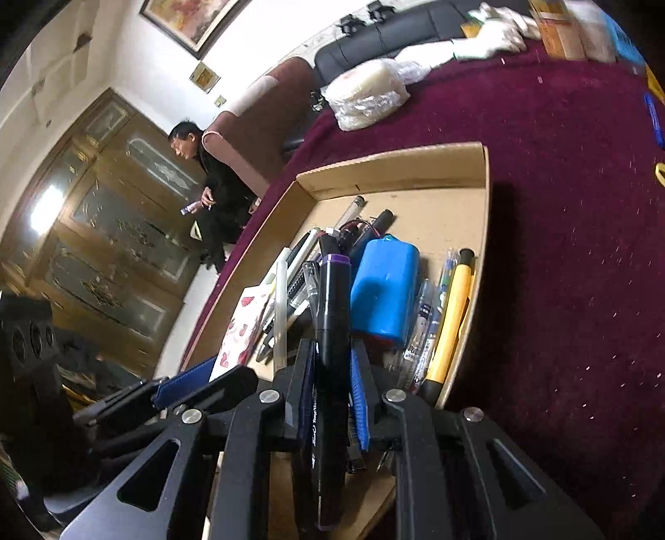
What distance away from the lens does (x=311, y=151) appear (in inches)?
14.65

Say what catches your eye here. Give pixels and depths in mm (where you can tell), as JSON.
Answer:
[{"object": "black marker", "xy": [333, 308], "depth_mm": 116}, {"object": "blue block", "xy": [385, 287], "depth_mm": 139}, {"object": "tube", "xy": [243, 328]}]

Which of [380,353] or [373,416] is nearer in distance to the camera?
[373,416]

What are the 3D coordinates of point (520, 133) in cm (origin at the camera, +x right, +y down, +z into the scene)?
(17.6, -13.6, 16.0)

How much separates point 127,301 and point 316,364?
3125mm

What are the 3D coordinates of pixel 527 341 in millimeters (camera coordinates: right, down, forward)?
(103, 33, 103)

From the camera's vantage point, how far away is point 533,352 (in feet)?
0.322

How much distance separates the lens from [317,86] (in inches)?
52.79

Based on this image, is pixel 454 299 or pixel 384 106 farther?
pixel 384 106

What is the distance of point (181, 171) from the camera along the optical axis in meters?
2.552

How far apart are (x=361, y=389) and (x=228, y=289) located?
0.190m

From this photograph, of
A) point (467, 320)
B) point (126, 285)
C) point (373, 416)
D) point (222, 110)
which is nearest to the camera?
point (373, 416)

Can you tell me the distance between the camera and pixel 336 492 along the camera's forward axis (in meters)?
0.089

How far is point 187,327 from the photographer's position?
2.257m

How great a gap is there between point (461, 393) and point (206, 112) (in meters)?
2.990

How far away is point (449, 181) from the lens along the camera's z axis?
0.175 m

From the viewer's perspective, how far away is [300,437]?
6.4cm

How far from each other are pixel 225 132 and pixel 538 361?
139.0 cm
